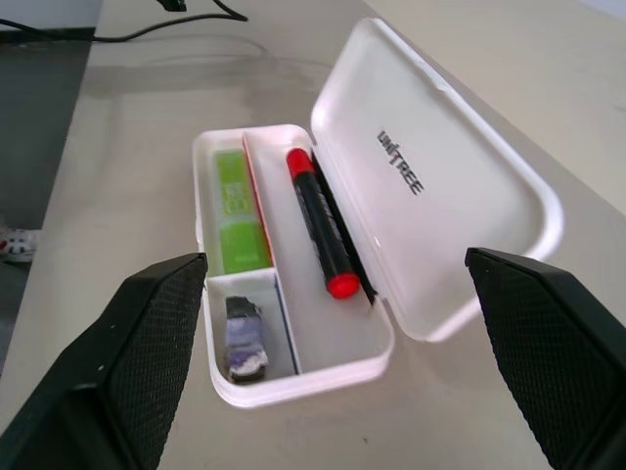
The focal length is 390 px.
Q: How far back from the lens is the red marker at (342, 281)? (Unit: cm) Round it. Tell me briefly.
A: In camera coordinates, the red marker at (342, 281) has a depth of 20 cm.
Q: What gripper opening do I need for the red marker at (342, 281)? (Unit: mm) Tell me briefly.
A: The span of the red marker at (342, 281) from edge to edge is 17 mm.
